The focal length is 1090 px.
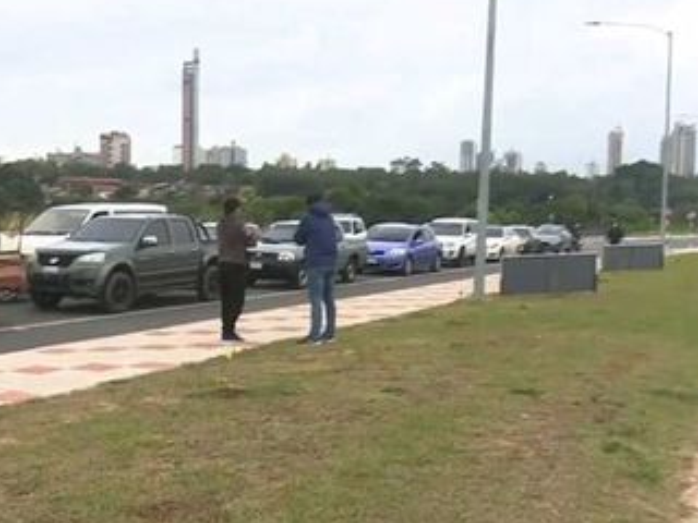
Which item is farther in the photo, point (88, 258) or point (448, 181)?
point (448, 181)

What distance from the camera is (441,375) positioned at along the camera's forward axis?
997 centimetres

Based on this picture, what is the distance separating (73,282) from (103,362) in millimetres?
6409

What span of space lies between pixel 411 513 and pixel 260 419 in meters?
2.30

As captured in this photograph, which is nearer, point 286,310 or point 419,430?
point 419,430

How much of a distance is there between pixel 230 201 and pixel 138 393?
503 centimetres

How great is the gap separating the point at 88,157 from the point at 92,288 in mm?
38285

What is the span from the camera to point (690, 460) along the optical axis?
24.1 feet

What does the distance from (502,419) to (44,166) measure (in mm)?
36946

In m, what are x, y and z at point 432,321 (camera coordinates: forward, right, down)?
(16.05, 1.22, 0.88)

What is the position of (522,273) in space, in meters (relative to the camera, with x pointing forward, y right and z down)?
(22.79, 3.55, 0.25)

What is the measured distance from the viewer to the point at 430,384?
940 centimetres

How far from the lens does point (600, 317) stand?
54.8 ft

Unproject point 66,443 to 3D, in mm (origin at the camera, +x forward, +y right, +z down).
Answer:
(6597, -1739, 1121)

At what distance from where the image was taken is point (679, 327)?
15.6 metres

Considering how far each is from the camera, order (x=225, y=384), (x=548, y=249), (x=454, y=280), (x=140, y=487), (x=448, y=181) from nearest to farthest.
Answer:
(x=140, y=487)
(x=225, y=384)
(x=454, y=280)
(x=548, y=249)
(x=448, y=181)

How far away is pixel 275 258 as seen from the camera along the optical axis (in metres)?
24.2

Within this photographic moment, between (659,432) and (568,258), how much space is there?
15.4 metres

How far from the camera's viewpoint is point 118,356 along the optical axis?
12.4 m

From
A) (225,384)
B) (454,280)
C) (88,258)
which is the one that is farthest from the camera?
(454,280)

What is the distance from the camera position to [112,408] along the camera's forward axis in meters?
8.00

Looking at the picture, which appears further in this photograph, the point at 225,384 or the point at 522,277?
the point at 522,277

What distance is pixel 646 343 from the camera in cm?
1336
